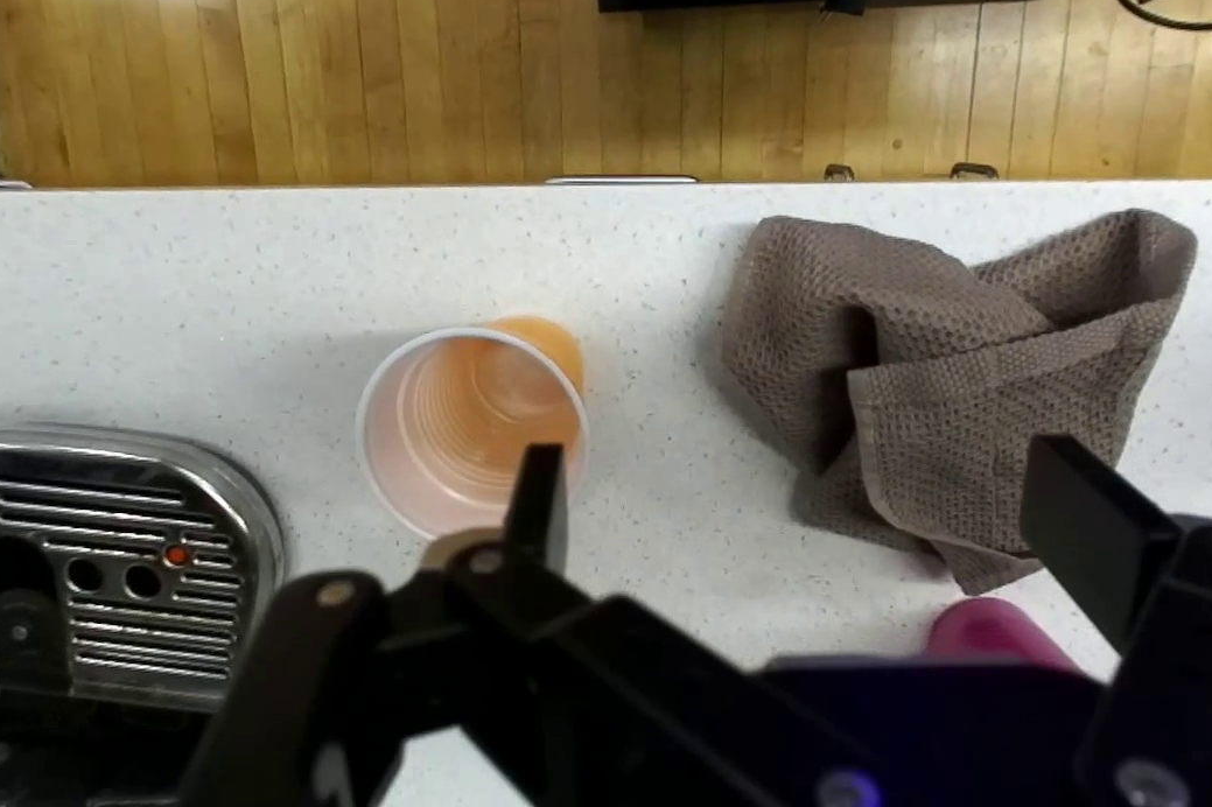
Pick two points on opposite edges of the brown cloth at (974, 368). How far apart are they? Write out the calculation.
Actual span ≈ 18.9 cm
Opposite edges: (735, 274), (1127, 429)
Span in pixels = √((1127 - 735)² + (429 - 274)²) = 422 px
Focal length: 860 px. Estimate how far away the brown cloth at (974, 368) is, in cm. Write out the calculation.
Depth = focal length × actual span / span in pixels = 860 × 18.9 / 422 = 38.5 cm
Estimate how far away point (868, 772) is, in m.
0.073
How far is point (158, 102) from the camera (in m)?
1.307
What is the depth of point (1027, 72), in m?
1.228
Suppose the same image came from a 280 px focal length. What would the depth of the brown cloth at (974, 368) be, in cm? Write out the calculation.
Depth = focal length × actual span / span in pixels = 280 × 18.9 / 422 = 12.5 cm
